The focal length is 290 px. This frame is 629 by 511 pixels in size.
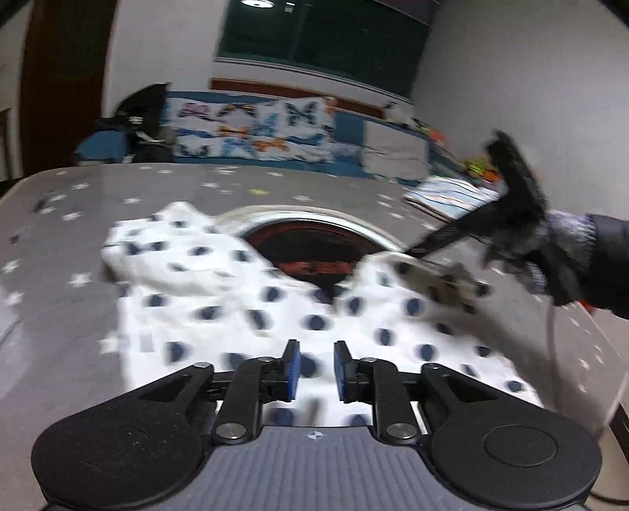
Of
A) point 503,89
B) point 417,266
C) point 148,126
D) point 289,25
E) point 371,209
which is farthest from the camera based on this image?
point 289,25

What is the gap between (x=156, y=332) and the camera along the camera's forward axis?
191 mm

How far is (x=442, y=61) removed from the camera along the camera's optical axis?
7.014 ft

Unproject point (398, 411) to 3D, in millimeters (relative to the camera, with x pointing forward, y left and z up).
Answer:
(69, -21, -35)

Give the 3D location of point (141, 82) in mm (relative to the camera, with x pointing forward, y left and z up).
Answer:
(1385, 1179, 1305)

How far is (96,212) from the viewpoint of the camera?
29.4 cm

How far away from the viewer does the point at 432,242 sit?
261mm

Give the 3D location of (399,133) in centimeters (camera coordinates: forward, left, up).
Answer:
(199.2, -62.7, 109.0)

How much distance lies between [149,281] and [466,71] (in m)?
2.905

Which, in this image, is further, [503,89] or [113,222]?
[503,89]

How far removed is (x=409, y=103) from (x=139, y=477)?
3.374 metres

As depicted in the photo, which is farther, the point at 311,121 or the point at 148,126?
the point at 311,121

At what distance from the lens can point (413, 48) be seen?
228.8cm

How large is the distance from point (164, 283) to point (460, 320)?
0.291 metres

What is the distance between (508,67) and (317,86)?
5.461 ft

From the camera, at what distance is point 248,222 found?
34.9 centimetres

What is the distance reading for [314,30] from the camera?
1995 millimetres

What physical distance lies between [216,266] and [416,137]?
2.253 metres

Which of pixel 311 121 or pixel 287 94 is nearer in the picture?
pixel 311 121

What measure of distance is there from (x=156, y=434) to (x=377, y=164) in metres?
2.189

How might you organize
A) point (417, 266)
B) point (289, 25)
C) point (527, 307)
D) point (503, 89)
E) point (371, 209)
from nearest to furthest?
1. point (417, 266)
2. point (527, 307)
3. point (371, 209)
4. point (503, 89)
5. point (289, 25)

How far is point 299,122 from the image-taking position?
172.7 centimetres

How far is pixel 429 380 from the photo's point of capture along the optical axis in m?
0.084
